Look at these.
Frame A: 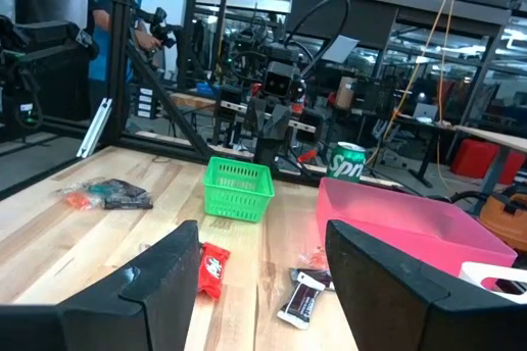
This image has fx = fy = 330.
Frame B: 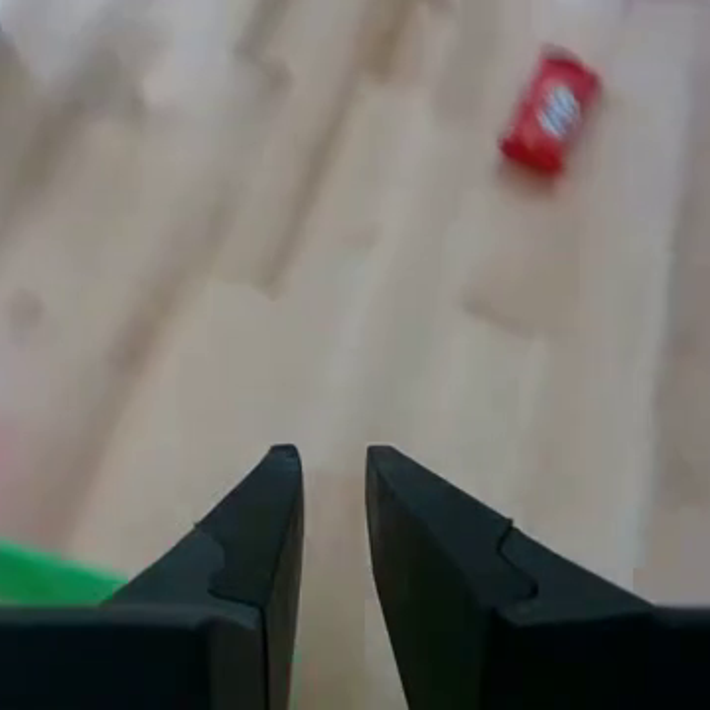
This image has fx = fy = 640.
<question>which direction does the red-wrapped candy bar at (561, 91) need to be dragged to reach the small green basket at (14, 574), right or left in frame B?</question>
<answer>left</answer>
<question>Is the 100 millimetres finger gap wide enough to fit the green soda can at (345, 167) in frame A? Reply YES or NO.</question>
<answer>YES</answer>
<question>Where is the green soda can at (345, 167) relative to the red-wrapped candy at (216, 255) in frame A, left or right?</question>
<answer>right</answer>
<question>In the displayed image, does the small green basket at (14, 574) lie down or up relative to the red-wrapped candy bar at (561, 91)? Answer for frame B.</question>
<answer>down</answer>
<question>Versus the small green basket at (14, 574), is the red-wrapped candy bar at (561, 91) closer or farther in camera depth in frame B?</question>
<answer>farther</answer>
